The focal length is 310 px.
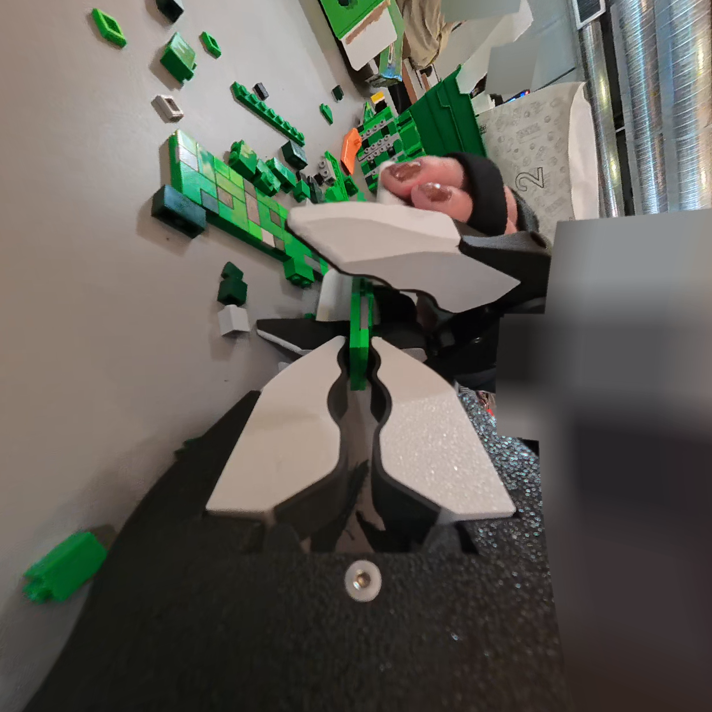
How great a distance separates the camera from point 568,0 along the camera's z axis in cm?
462.1

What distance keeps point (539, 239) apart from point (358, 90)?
1.550ft

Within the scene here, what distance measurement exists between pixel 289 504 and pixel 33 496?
0.057 meters

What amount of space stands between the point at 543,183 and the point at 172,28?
1.524 feet

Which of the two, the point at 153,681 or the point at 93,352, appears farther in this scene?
the point at 93,352

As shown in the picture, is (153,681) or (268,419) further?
(268,419)

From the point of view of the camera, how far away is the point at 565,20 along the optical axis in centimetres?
477.8

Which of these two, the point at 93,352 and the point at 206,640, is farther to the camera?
the point at 93,352

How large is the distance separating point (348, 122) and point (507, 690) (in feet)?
1.485

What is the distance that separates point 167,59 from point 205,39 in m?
0.051

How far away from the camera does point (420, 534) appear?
0.069 meters

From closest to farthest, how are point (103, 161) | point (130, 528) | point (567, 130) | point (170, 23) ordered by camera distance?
point (130, 528)
point (103, 161)
point (170, 23)
point (567, 130)

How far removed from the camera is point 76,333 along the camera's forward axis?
8.5 centimetres

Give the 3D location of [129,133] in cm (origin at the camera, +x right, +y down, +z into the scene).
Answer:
(-8.2, -8.0, 11.7)

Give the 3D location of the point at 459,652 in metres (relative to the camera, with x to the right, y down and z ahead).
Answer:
(0.014, 0.040, 0.041)

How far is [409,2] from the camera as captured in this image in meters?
1.595

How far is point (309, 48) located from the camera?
1.052 ft

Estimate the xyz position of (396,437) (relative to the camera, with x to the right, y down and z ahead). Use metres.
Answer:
(0.010, 0.021, 0.080)

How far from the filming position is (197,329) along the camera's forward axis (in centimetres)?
11.6

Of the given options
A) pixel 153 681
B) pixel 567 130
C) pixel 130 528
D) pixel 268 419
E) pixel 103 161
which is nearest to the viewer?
pixel 153 681

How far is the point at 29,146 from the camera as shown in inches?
3.51

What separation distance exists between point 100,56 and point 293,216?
0.326ft

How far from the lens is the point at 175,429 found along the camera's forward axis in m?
0.099
